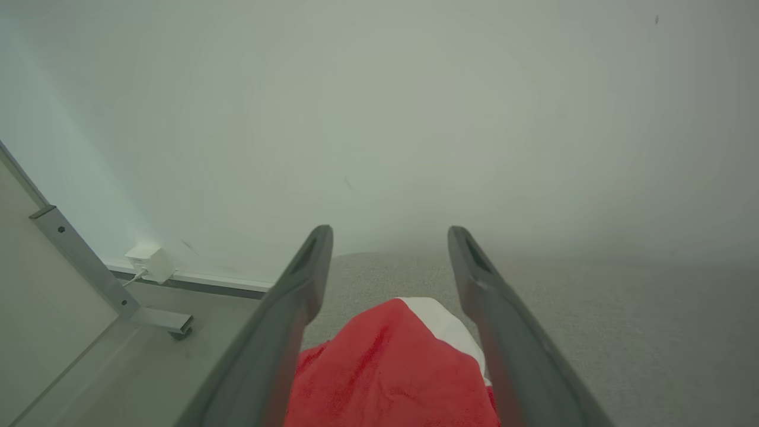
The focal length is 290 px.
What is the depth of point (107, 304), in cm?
62.9
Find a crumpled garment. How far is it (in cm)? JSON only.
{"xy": [391, 367], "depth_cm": 20.6}
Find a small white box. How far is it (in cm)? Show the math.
Location: (149, 261)
Edges: (140, 245), (162, 282)
Span in pixels = √((162 − 140)² + (282 − 245)²) = 43 px
Physical span ≈ 11.0 cm
Depth = focal length × physical span ÷ span in pixels = 290 × 11.0 ÷ 43 = 74.2 cm
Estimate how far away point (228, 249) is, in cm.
63.3
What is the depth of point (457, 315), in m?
0.27
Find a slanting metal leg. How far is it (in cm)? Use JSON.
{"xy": [83, 261], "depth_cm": 58.5}
